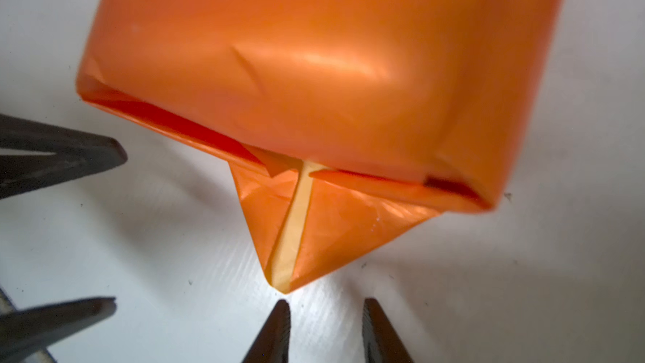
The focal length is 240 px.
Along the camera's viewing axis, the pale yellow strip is 13 cm out.
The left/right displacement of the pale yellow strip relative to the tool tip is 2 cm left.
